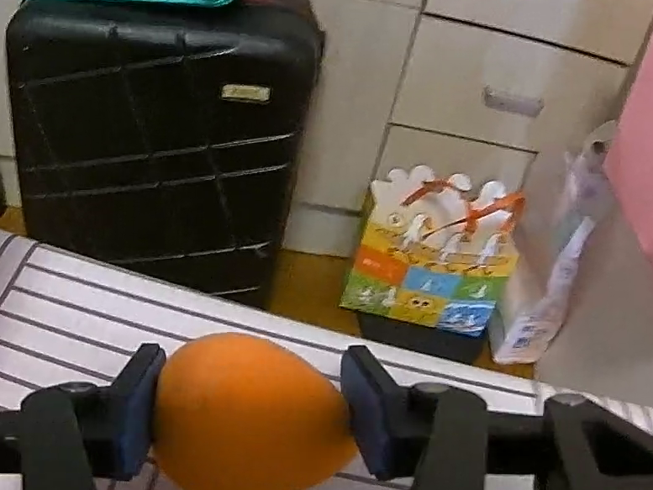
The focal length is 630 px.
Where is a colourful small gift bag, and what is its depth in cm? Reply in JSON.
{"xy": [434, 266], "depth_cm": 92.6}
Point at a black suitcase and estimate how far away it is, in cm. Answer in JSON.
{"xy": [157, 139], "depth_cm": 70.8}
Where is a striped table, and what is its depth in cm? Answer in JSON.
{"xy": [73, 308], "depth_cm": 19.8}
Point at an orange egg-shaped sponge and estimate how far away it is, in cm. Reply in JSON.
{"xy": [250, 429], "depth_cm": 12.9}
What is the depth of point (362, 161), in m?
0.988
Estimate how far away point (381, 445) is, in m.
0.106
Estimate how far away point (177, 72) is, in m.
0.651
